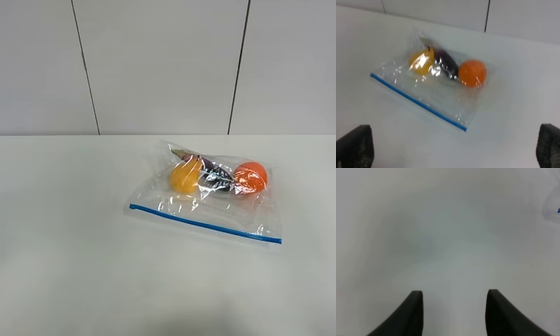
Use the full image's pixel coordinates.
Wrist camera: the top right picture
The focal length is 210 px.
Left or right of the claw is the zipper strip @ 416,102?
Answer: Left.
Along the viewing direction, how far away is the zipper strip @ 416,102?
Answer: 53.5cm.
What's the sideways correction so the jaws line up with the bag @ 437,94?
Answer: Left 2.9cm.
